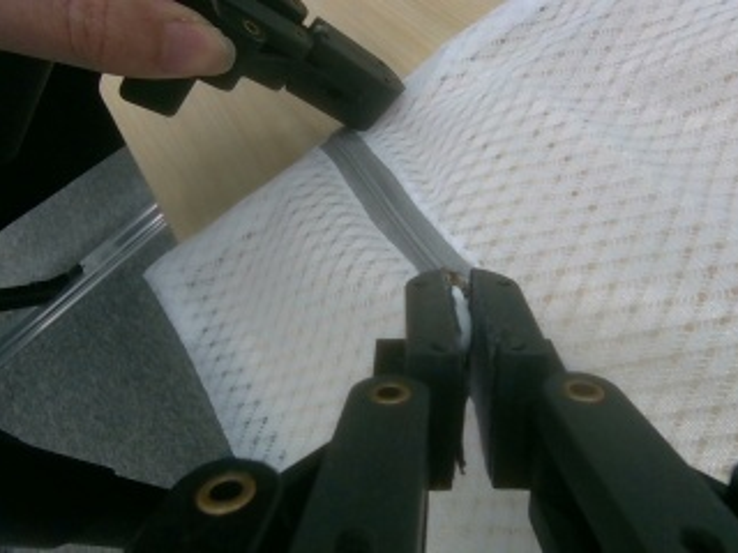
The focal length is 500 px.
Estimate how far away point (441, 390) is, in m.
0.076
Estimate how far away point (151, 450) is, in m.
0.889
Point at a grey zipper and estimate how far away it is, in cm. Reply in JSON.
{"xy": [390, 208], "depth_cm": 18.2}
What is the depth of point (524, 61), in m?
0.191
